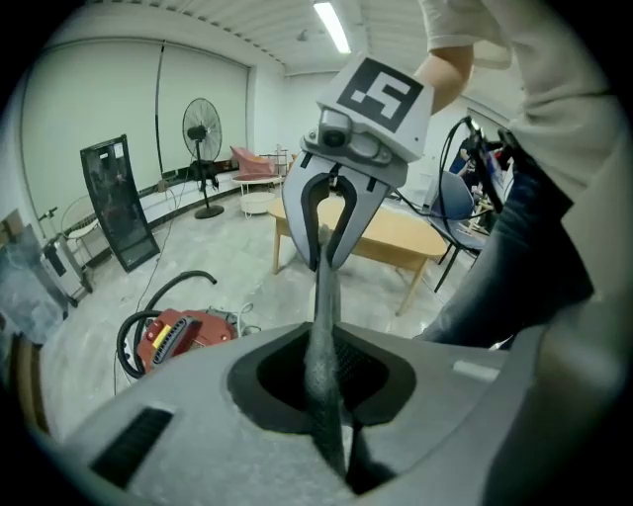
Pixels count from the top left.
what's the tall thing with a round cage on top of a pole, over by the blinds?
it's a standing fan.

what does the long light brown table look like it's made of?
wood, by the look of it

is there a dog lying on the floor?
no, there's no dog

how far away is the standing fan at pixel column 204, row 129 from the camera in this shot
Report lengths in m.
Around 1.2 metres.

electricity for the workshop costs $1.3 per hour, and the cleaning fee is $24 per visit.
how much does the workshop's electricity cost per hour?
$1.3 per hour

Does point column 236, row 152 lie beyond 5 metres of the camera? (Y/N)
N.

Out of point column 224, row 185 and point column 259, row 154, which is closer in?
Point column 224, row 185.

